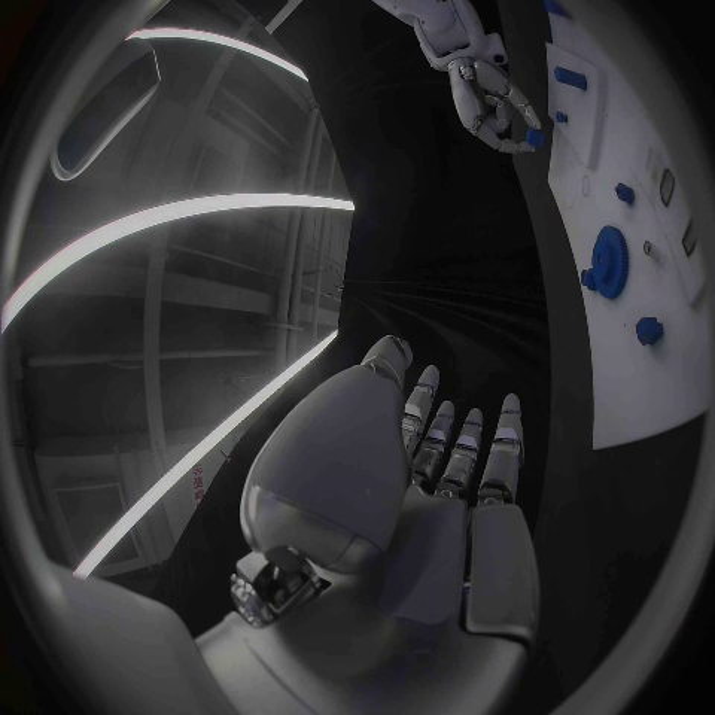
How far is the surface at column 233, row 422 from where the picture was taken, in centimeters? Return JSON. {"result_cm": 144.9}
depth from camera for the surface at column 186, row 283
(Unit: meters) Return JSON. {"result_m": 1.462}
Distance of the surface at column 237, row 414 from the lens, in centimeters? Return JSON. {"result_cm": 147.5}
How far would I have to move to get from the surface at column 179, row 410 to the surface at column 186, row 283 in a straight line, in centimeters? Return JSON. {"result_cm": 117.1}
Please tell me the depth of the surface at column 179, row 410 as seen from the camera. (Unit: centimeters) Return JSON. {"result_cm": 175.7}
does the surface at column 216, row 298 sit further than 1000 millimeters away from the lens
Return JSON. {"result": true}
